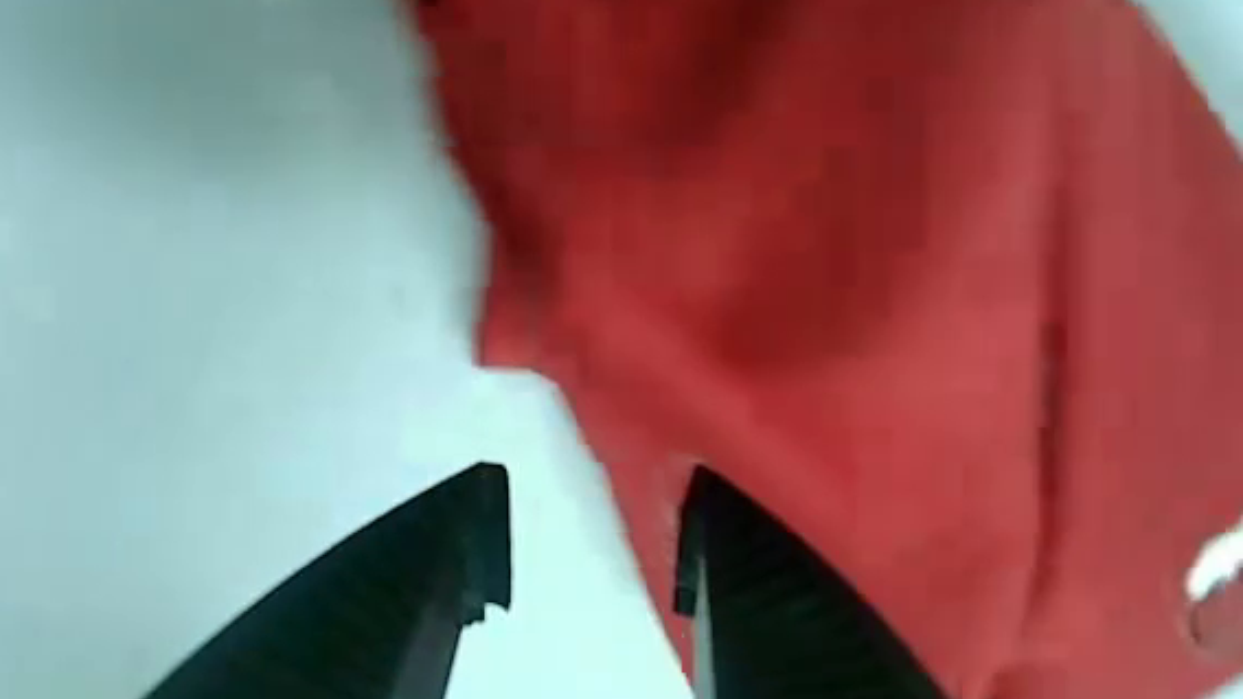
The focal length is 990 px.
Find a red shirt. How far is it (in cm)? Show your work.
Location: (783, 161)
Endpoints: (517, 367), (1135, 4)
Size in pixels = √((1135 − 517)² + (367 − 4)²) = 717 px
Physical size ≈ 10.6 cm
Distance from the camera = focal length × physical size / size in pixels = 990 × 10.6 / 717 = 14.6 cm
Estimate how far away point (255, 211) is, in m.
0.157
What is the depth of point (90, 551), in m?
0.187
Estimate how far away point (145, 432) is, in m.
0.175
